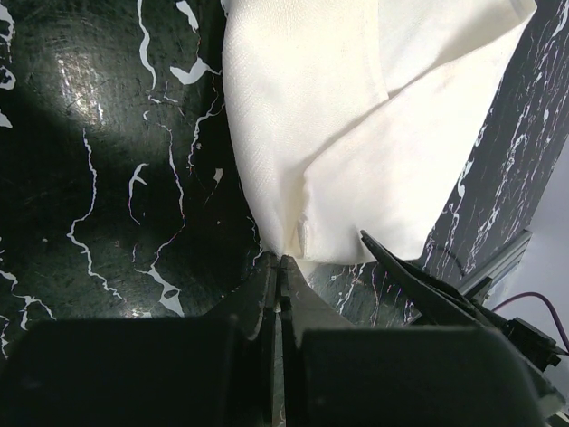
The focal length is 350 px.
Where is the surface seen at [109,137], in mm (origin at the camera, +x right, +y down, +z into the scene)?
(-66, -28, 132)

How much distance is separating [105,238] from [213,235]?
0.053m

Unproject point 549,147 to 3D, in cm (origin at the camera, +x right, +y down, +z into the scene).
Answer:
(42.8, -10.7, 56.3)

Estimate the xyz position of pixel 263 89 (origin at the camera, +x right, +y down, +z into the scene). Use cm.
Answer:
(-1.0, -5.7, 16.2)

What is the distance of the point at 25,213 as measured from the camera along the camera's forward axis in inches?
4.87

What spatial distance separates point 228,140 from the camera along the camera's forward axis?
0.547ft

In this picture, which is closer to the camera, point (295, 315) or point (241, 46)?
point (295, 315)

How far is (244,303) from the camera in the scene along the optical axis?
0.088 meters

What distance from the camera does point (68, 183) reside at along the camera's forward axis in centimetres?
12.9

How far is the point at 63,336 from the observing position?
0.032 metres

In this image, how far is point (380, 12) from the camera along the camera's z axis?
7.72 inches

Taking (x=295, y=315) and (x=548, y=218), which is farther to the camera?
(x=548, y=218)

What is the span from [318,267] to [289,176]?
0.089 meters

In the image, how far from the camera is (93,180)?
0.441 ft

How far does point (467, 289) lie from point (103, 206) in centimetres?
57.8

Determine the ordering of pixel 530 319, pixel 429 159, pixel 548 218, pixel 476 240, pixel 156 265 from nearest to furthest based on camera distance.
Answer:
pixel 156 265
pixel 429 159
pixel 476 240
pixel 548 218
pixel 530 319

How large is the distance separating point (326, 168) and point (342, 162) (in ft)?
0.045

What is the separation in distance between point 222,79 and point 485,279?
0.623m

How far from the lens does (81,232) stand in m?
0.139

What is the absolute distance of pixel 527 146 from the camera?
48.3cm

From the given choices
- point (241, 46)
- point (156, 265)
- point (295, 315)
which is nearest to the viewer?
point (295, 315)

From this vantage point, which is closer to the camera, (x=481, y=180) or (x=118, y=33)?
(x=118, y=33)

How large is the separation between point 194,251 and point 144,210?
0.037m
